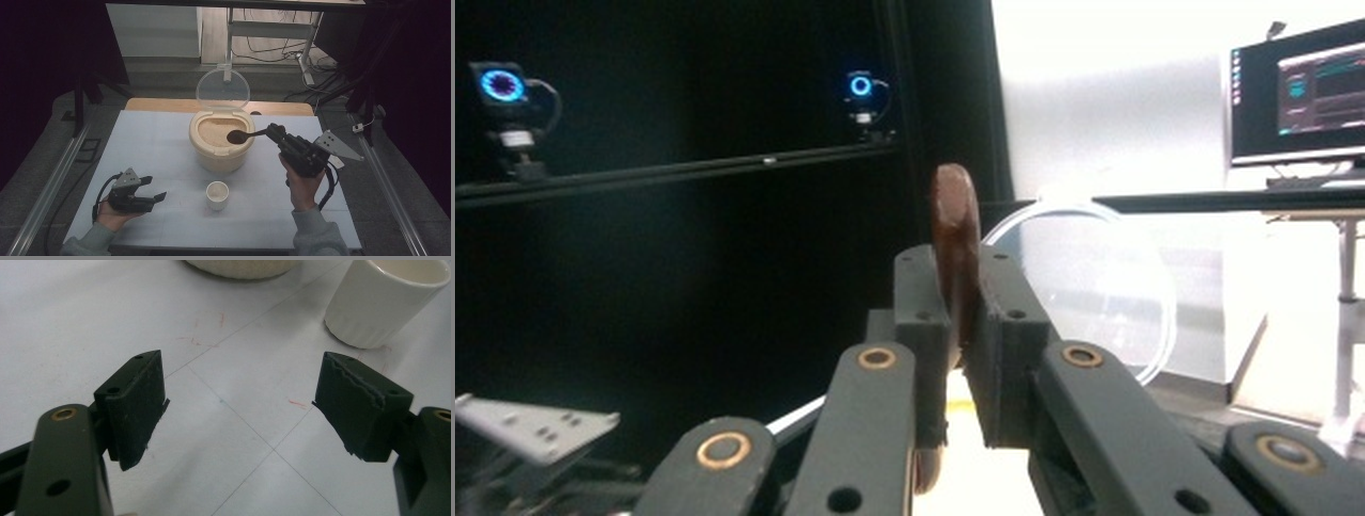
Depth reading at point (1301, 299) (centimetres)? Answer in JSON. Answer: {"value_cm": 212.2}
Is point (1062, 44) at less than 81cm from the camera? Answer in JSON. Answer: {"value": false}
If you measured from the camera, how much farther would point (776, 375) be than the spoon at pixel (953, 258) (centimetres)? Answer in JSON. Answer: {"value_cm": 130.9}
